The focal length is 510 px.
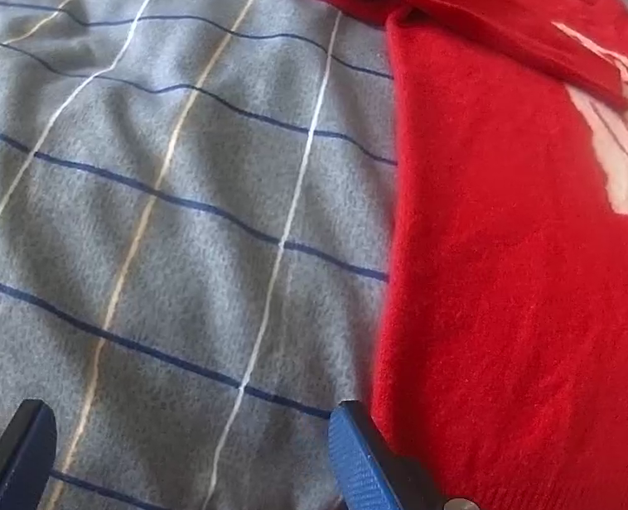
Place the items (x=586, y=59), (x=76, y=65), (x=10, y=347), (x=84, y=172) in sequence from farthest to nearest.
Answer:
1. (x=586, y=59)
2. (x=76, y=65)
3. (x=84, y=172)
4. (x=10, y=347)

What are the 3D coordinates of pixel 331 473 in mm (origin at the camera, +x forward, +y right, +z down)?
(163, 9, 73)

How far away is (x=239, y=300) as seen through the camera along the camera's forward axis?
164 millimetres

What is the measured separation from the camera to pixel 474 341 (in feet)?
0.573

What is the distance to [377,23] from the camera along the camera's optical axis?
255 millimetres

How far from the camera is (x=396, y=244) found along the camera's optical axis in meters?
0.180

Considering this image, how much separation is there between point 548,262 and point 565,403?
0.181 ft

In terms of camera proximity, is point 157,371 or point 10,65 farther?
point 10,65

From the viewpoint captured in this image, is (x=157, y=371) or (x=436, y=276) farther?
(x=436, y=276)

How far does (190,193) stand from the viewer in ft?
0.563

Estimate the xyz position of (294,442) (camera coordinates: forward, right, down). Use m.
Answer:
(0.161, -0.005, 0.061)

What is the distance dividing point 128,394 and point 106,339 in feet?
0.061

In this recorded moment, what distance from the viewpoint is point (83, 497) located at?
137 millimetres

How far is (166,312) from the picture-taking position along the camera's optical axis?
157 millimetres

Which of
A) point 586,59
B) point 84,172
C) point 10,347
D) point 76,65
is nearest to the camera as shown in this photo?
point 10,347

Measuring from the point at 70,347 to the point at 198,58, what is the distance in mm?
134

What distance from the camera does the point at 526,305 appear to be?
0.601 ft

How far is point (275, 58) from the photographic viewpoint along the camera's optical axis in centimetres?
21.6

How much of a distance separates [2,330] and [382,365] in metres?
0.124

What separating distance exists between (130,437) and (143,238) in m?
0.065

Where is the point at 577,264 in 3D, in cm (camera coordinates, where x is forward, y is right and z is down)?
(19.7, 11.3, 0.3)

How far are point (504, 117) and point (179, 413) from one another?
0.194 m

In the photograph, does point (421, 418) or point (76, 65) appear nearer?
point (421, 418)
